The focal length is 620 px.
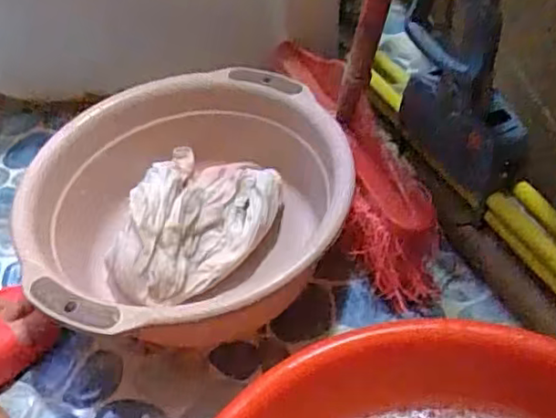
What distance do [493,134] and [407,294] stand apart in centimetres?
16.2

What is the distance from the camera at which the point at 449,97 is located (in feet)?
1.791

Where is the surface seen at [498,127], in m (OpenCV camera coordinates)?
(0.194, -0.072, 0.539)

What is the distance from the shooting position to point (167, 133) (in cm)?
69.1

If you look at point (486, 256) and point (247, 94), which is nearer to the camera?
point (486, 256)

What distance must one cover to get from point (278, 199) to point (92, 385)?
0.814 ft

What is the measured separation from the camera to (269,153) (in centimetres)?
69.6

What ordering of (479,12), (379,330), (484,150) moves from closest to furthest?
1. (379,330)
2. (479,12)
3. (484,150)

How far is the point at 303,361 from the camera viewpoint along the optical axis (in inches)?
16.84

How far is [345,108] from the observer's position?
619 mm

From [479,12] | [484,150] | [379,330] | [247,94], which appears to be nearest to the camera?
[379,330]

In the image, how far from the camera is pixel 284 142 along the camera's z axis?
0.680 m

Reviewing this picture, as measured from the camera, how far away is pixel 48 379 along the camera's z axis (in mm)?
570

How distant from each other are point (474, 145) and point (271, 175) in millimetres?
198

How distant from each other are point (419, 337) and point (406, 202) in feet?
0.544

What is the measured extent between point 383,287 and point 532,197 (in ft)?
0.508

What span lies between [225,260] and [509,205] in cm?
26.6

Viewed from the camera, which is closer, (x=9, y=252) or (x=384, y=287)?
(x=384, y=287)

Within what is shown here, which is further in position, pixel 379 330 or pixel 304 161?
pixel 304 161

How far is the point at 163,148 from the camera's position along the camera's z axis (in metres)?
0.697

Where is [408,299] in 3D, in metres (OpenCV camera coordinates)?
(0.120, 0.083, 0.564)

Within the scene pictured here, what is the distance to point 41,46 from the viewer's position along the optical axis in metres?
0.927

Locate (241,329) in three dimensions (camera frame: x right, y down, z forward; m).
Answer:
(-0.033, 0.110, 0.569)
